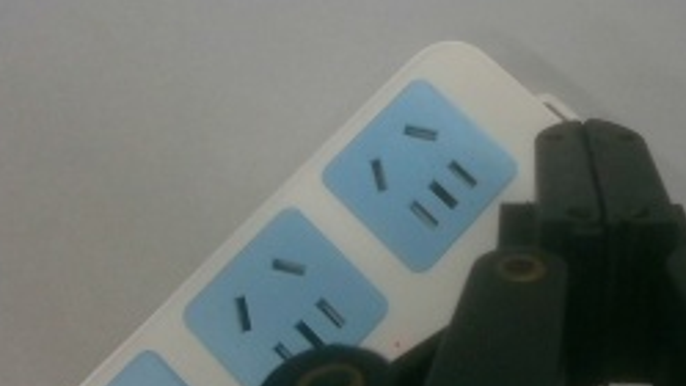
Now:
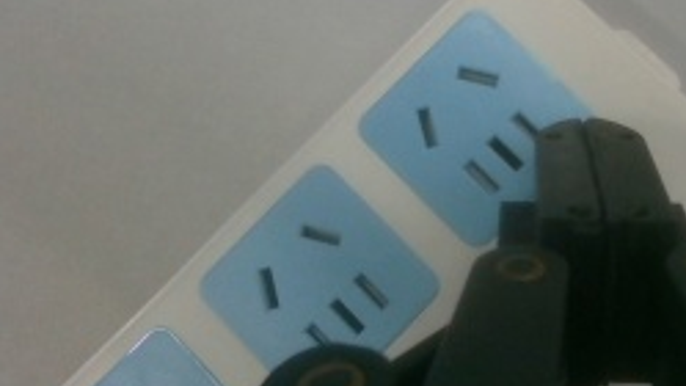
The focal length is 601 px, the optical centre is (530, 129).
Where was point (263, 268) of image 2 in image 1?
[238, 297]
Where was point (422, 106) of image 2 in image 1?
[375, 157]
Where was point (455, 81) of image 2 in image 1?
[402, 136]
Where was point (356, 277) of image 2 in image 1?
[318, 301]
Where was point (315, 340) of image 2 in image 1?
[282, 357]
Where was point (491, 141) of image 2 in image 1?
[432, 185]
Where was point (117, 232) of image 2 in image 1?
[105, 278]
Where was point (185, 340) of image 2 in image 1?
[169, 361]
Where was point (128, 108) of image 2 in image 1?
[120, 168]
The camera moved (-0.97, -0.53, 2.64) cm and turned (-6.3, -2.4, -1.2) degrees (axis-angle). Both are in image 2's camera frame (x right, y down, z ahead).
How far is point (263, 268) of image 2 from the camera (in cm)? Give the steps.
In image 1: (238, 297)
Lens distortion: small
Corrected for the turn = (238, 297) rotated by (6.3, 2.4, 1.2) degrees = (272, 220)
Disparity in y = 220 - 268 = -48 px
Pixels from centre = 220 - 129 = 91 px
Depth = (focal length × move down - pixels from centre × move ahead) / disparity = (601 × (-0.53) - 91 × 2.64) / (-48) = (-318.53 - 240.24) / (-48) = -558.77 / (-48) = 11.6 cm
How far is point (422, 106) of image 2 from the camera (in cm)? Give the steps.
In image 1: (375, 157)
Lens distortion: small
Corrected for the turn = (375, 157) rotated by (6.3, 2.4, 1.2) degrees = (402, 88)
Disparity in x = 402 - 422 = -20 px
Pixels from centre = 402 - 530 = -128 px
Depth = (focal length × move right - pixels from centre × move ahead) / disparity = (601 × (-0.97) - (-128) × 2.64) / (-20) = (-582.97 - (-337.92)) / (-20) = -245.05 / (-20) = 12.3 cm
